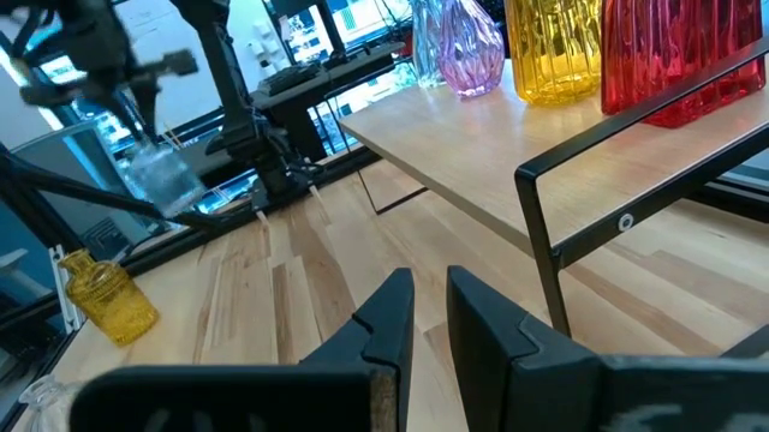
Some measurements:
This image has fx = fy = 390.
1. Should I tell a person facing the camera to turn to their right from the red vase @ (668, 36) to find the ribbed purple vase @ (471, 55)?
Yes
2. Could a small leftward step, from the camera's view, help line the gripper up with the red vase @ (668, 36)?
No
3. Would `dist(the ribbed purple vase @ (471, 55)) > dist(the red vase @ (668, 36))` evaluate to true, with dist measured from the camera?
Yes
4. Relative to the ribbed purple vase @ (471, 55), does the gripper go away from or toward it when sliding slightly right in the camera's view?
Toward
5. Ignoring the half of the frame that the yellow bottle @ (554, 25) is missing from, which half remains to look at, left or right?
Right
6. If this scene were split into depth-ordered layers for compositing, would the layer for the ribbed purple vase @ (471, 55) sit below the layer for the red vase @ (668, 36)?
Yes
